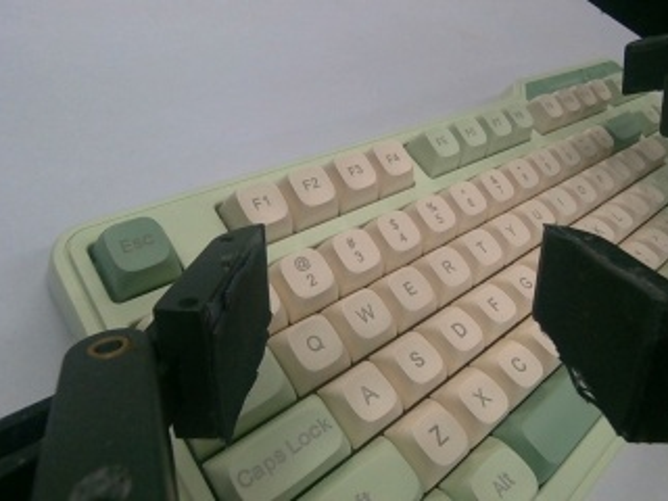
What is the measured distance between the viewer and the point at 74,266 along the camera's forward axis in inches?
4.89

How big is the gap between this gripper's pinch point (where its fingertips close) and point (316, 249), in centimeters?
4.1

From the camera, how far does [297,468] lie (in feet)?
0.340

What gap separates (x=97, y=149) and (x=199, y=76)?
0.236 feet

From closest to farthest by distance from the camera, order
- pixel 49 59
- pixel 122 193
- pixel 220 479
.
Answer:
pixel 220 479, pixel 122 193, pixel 49 59

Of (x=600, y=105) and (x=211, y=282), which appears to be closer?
(x=211, y=282)

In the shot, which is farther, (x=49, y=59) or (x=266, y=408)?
(x=49, y=59)

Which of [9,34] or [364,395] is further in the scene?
[9,34]

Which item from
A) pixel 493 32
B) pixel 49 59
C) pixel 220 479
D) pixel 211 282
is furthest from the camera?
pixel 493 32

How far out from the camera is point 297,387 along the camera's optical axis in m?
0.117

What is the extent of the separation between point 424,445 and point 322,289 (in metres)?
0.050

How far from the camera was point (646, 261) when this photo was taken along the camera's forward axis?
18.4 cm

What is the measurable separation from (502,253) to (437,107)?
0.463 feet

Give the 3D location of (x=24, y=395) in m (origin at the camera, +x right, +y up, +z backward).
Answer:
(-0.086, -0.040, -0.129)

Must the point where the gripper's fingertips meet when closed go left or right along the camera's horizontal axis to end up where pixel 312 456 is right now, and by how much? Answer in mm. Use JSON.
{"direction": "left", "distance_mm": 21}

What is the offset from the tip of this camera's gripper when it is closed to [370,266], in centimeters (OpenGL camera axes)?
(-0.4, -0.3, -3.0)

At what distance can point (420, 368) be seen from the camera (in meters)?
0.127

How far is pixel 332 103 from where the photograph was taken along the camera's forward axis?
0.820 ft

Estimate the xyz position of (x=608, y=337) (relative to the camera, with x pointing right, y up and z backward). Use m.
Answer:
(0.047, -0.015, -0.075)

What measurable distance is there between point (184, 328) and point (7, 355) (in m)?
0.100

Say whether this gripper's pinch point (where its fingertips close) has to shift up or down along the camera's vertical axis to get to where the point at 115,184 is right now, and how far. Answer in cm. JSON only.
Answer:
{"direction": "up", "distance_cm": 2.8}

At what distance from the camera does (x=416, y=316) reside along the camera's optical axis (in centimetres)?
13.9

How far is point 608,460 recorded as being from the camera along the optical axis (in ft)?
0.433

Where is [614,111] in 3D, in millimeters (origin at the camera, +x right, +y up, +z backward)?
(167, 83, -260)

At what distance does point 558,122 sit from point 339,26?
0.527ft

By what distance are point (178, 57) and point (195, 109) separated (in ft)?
0.142

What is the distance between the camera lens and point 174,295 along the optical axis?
0.236ft
